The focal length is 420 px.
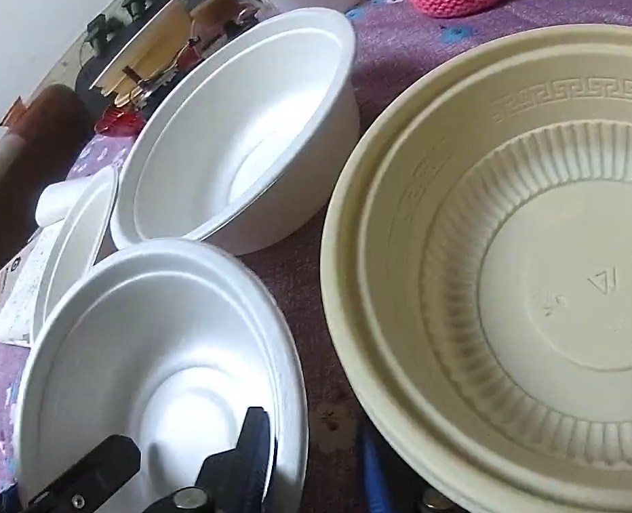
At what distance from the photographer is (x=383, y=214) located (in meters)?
0.116

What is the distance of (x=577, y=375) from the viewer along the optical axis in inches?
3.70

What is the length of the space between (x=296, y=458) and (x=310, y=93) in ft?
0.628

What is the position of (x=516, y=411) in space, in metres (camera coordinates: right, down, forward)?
(0.053, 0.039, 0.095)

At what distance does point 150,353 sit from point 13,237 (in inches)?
54.56

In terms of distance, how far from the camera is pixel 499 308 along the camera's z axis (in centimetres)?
11.8

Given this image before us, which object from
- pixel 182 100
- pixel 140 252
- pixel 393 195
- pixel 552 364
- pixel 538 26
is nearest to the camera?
pixel 552 364

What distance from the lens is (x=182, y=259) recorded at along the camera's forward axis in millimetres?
132

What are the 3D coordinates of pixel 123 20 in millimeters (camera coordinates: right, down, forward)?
(-739, -969, 1336)

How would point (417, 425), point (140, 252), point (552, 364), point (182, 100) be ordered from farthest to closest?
point (182, 100) → point (140, 252) → point (552, 364) → point (417, 425)

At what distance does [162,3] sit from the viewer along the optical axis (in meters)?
1.207

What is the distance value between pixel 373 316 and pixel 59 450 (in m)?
0.145

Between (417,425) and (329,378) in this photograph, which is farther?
(329,378)

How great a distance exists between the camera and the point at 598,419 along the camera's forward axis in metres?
0.084

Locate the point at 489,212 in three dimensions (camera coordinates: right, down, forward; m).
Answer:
(0.060, -0.017, 0.136)

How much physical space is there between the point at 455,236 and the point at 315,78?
5.01 inches

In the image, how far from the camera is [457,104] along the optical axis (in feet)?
0.403

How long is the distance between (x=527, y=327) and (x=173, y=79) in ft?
1.076

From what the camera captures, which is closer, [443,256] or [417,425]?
[417,425]

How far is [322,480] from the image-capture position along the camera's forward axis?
116mm

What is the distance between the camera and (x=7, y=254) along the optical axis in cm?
111.7

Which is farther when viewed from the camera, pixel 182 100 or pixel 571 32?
pixel 182 100

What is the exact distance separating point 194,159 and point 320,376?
0.159 metres
